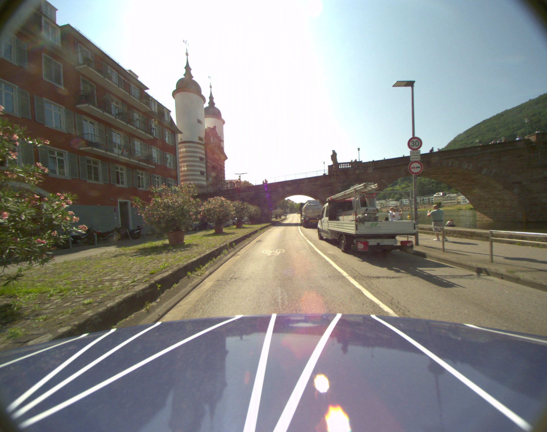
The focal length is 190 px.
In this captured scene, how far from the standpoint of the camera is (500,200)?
3099 centimetres

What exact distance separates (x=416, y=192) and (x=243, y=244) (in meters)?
8.29

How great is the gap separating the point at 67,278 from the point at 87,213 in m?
17.4

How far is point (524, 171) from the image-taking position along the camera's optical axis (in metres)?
28.3

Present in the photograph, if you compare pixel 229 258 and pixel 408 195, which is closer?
pixel 408 195

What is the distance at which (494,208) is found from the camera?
32594 millimetres

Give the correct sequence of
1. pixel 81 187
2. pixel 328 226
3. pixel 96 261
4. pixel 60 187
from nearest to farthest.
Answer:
1. pixel 96 261
2. pixel 328 226
3. pixel 60 187
4. pixel 81 187

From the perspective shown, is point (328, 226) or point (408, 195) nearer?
point (408, 195)

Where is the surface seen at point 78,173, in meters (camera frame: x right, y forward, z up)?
(-16.98, 16.65, 3.84)

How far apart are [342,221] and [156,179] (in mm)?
26000

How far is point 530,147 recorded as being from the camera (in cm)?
2784

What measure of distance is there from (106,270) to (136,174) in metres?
21.8

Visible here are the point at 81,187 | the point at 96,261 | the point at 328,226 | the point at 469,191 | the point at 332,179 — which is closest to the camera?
the point at 96,261

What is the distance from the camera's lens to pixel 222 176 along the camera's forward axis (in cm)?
4181

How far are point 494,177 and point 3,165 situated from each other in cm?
4528

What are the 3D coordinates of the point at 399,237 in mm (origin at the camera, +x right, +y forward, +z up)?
(4000, 6160, -607)

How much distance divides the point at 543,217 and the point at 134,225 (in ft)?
178

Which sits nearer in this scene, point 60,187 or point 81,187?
point 60,187

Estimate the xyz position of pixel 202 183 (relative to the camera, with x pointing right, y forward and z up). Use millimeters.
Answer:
(-12879, 34068, 6117)

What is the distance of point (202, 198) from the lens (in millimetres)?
34049

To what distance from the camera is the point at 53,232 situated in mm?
2863

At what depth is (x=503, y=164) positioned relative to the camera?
28673mm

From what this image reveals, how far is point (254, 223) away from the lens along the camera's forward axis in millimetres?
28642
